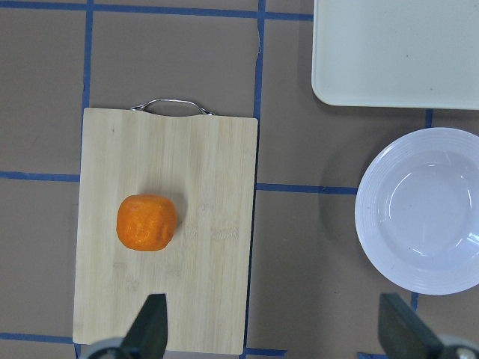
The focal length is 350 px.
If the camera image were accidentally flipped horizontally once, which side of the gripper would the orange at x=147, y=218 be on, left or right? right
Which image half, left or right, should the arm drop a lid in so it shares a side with the orange at x=147, y=218? left
If this photo were printed and then turned round through a full circle, which side would the white round plate at x=416, y=211 be on, left or right? right
